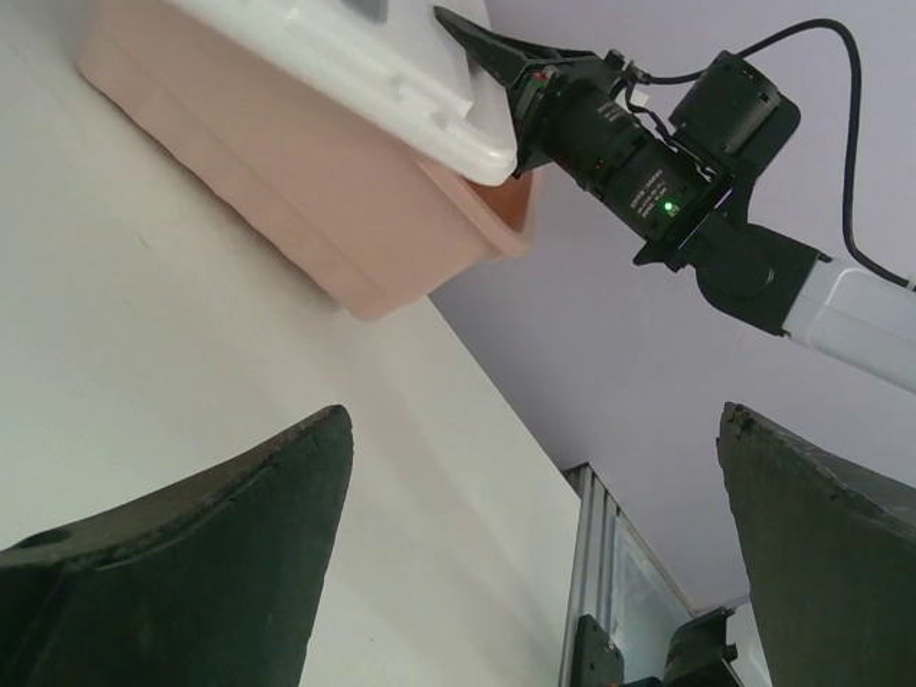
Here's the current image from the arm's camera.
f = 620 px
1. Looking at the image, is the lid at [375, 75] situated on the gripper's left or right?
left
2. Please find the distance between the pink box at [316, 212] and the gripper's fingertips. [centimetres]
31.2 centimetres
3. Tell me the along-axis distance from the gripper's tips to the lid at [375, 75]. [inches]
8.5 inches
